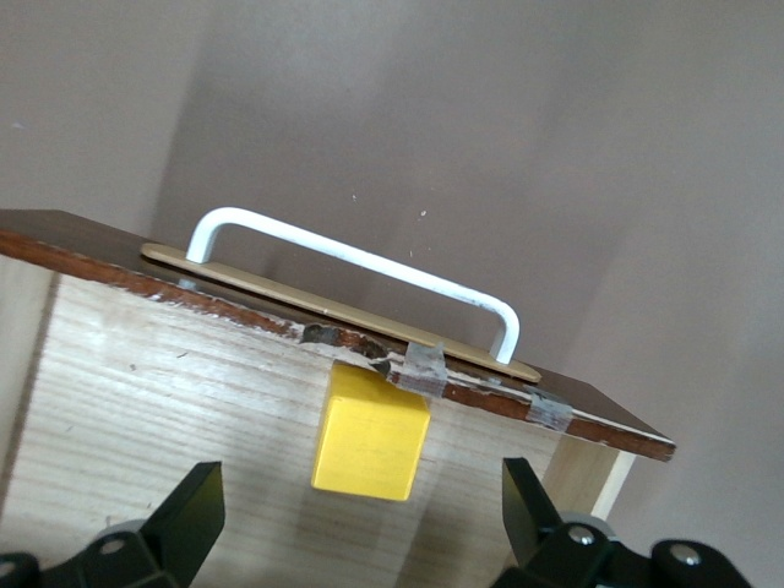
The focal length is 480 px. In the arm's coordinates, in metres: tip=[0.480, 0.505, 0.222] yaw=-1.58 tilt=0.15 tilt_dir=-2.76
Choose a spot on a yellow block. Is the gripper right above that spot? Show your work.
Yellow block: at (374, 423)
Where the gripper would land: (362, 381)
Gap right in the picture ≈ 0.005 m
Gap up in the picture ≈ -0.016 m
Picture right, in the arm's axes = (cos(yaw), sin(yaw)) = (cos(-1.58), sin(-1.58)) = (-0.009, -1.000)
Picture up, in the arm's axes = (-sin(yaw), cos(yaw)) = (1.000, -0.009)
Move = gap right × picture right + gap up × picture up = 0.005 × (-0.009, -1.000) + (-0.016) × (1.000, -0.009) = (-0.016, -0.005) m
New position = tip + move = (0.480, 0.505) + (-0.016, -0.005) = (0.464, 0.500) m
Length of the move = √((-0.016)² + (-0.005)²) = 0.017 m
Lined up (within 0.02 m)? 0.017 < 0.02, so yes
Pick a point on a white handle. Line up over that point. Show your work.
White handle: at (205, 232)
Where the gripper would land: (362, 381)
Gap right in the picture ≈ -0.071 m
Gap up in the picture ≈ 0.073 m
Picture right, in the arm's axes = (cos(yaw), sin(yaw)) = (cos(-1.58), sin(-1.58)) = (-0.009, -1.000)
Picture up, in the arm's axes = (-sin(yaw), cos(yaw)) = (1.000, -0.009)
Move = gap right × picture right + gap up × picture up = -0.071 × (-0.009, -1.000) + 0.073 × (1.000, -0.009) = (0.074, 0.070) m
New position = tip + move = (0.480, 0.505) + (0.074, 0.070) = (0.554, 0.575) m
Length of the move = √(0.074² + 0.070²) = 0.102 m
Lined up before moving (within 0.02 m)? 0.102 ≥ 0.02, so no
